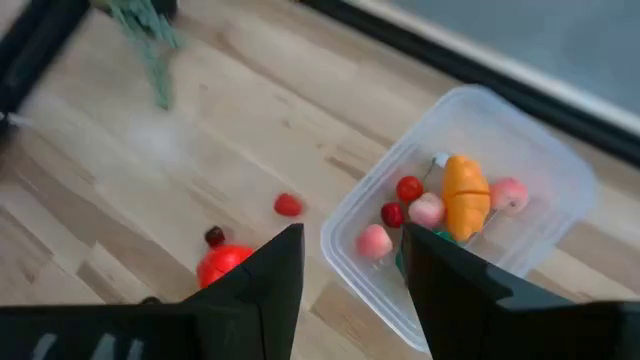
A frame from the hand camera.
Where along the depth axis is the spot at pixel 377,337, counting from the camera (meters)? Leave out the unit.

0.303

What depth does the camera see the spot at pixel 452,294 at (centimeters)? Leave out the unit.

7.1

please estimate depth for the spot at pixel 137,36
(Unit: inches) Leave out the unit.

14.9

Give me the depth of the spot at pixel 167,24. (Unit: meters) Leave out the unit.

0.375

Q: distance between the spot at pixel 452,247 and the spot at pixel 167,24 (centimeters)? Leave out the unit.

41.5

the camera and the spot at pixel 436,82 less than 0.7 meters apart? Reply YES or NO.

YES

